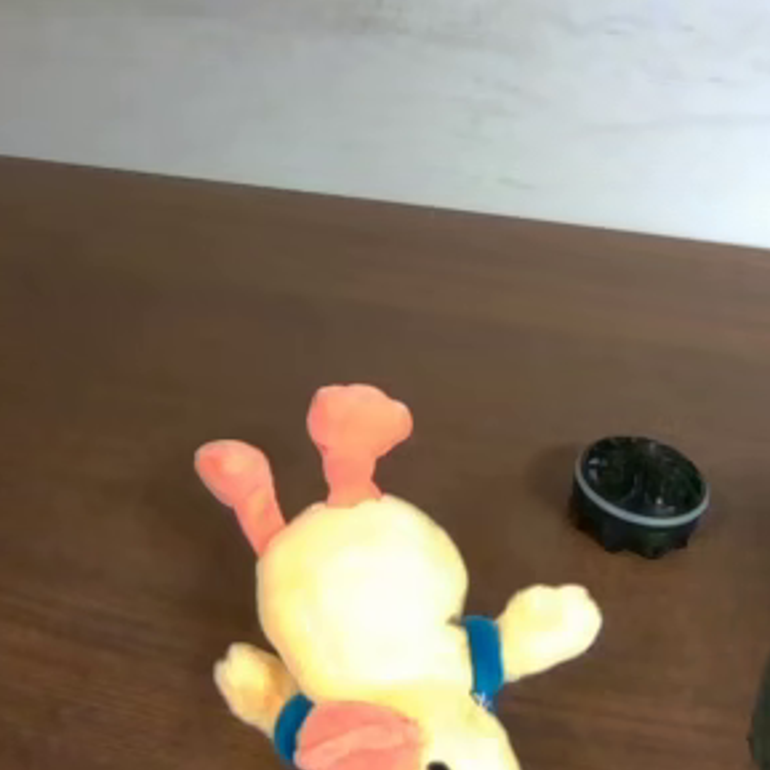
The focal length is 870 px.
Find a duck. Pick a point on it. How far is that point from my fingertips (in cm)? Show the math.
Where the fingertips would meet: at (345, 694), depth ≈ 9.5 cm
Duck: at (377, 640), depth ≈ 24.5 cm
Forward = object depth - fingertip depth = 24.5 - 9.5 = 15.0 cm
Right of the fingertips ≈ 0.7 cm
Down from the fingertips ≈ 3.8 cm
Total distance = √(forward² + right² + down²) = √(15.0² + 0.7² + 3.8²) = 15.5 cm
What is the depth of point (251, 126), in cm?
62.8
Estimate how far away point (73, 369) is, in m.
0.443
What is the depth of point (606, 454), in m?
0.367
